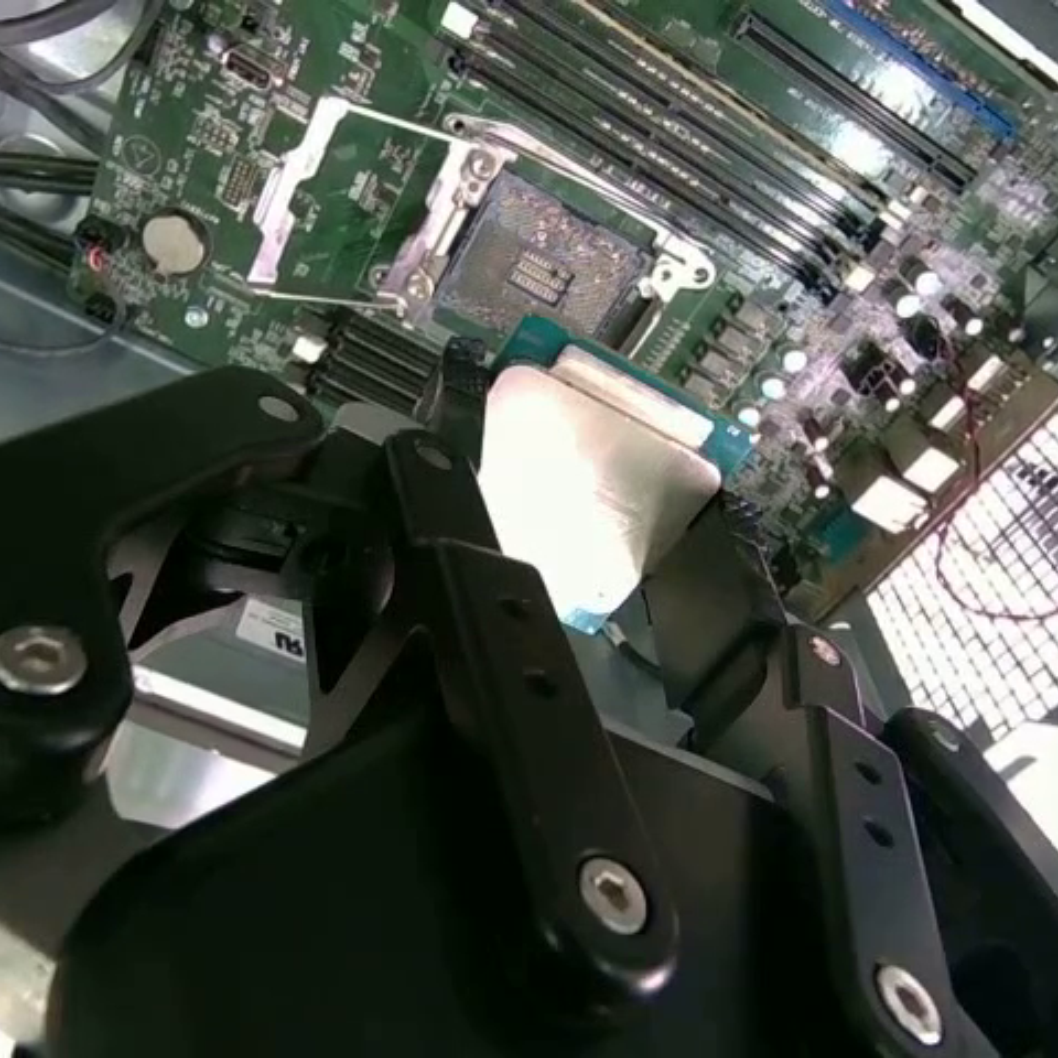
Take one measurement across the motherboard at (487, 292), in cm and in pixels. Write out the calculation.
Actual span ≈ 33.0 cm
Edges: (76, 292), (1023, 292)
Span in pixels = 1023 - 76 = 947 px
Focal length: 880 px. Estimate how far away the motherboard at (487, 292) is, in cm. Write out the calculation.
Distance = focal length * actual span / span in pixels = 880 * 33.0 / 947 = 30.7 cm
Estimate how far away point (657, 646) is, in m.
0.149
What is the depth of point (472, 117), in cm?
27.1
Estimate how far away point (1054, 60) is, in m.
0.199
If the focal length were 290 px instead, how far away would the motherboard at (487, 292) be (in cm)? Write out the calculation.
Distance = focal length * actual span / span in pixels = 290 * 33.0 / 947 = 10.1 cm
